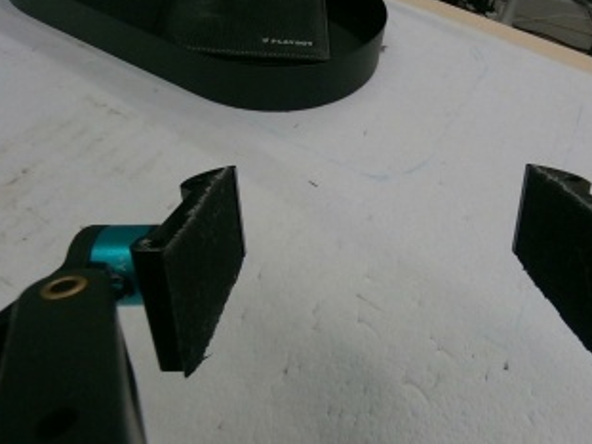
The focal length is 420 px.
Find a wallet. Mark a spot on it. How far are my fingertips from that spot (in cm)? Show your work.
Where the fingertips would meet: at (378, 239), depth ≈ 11.2 cm
Wallet: at (248, 23), depth ≈ 27.2 cm
Forward = object depth - fingertip depth = 27.2 - 11.2 = 16.0 cm
Right of the fingertips ≈ -7.3 cm
Down from the fingertips ≈ -13.3 cm
Straight-line distance = sqrt(forward^2 + right^2 + down^2) = sqrt(16.0^2 + (-7.3)^2 + (-13.3)^2) = 22.0 cm
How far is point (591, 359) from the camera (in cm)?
16.8
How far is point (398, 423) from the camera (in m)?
0.144
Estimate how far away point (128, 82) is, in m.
0.245
